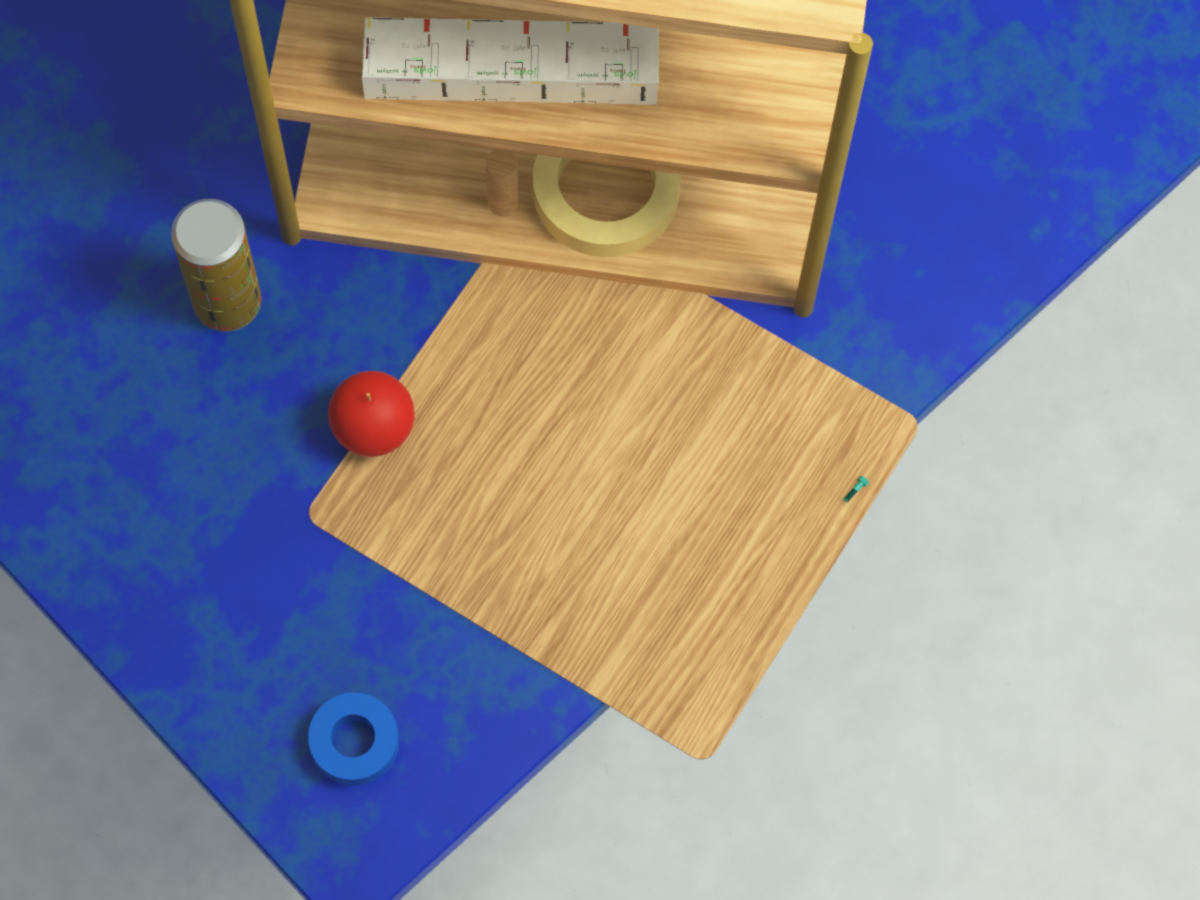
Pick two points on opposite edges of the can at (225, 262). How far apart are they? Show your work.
Real size ≈ 5.2 cm
Edges: (182, 273), (251, 256)
Size in the image = √((251 - 182)² + (273 - 256)²) = 71 px
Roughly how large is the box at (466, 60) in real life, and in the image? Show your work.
Real size ≈ 20.5 cm
Edges: (363, 58), (658, 64)
Size in the image = √((658 - 363)² + (64 - 58)²) = 295 px
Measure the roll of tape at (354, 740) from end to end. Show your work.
Real size ≈ 6.8 cm
Edges: (339, 695), (368, 782)
Size in the image = √((368 - 339)² + (782 - 695)²) = 92 px
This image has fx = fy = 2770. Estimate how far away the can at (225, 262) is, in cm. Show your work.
Depth = focal length · real size / size in the image = 2770 · 5.2 / 71 = 202.9 cm
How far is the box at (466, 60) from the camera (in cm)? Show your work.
Depth = focal length · real size / size in the image = 2770 · 20.5 / 295 = 192.5 cm
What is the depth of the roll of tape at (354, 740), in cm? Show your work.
Depth = focal length · real size / size in the image = 2770 · 6.8 / 92 = 204.7 cm
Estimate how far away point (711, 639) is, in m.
2.051
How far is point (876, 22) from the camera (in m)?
2.233
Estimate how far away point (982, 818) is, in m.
2.719
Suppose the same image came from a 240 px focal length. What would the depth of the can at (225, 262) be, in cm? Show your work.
Depth = focal length · real size / size in the image = 240 · 5.2 / 71 = 17.6 cm
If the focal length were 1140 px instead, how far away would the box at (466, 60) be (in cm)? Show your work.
Depth = focal length · real size / size in the image = 1140 · 20.5 / 295 = 79.2 cm
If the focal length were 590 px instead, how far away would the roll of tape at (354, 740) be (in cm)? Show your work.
Depth = focal length · real size / size in the image = 590 · 6.8 / 92 = 43.6 cm
